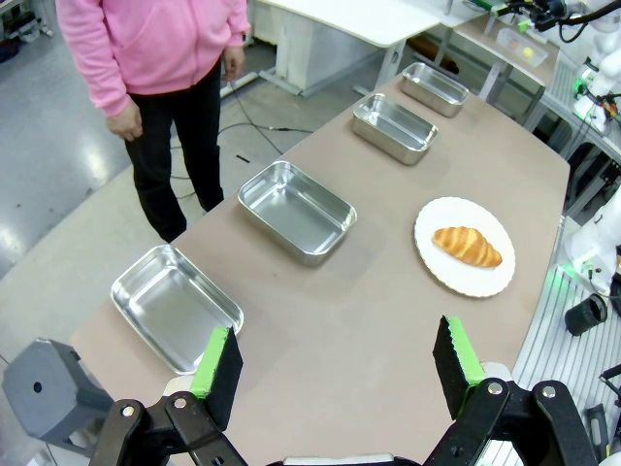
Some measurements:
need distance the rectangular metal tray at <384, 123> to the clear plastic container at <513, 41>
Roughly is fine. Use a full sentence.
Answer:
As the crow flies, the rectangular metal tray at <384, 123> to the clear plastic container at <513, 41> is 52 inches.
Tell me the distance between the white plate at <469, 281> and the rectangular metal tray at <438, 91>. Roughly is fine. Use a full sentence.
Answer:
From the white plate at <469, 281> to the rectangular metal tray at <438, 91> it is 24 inches.
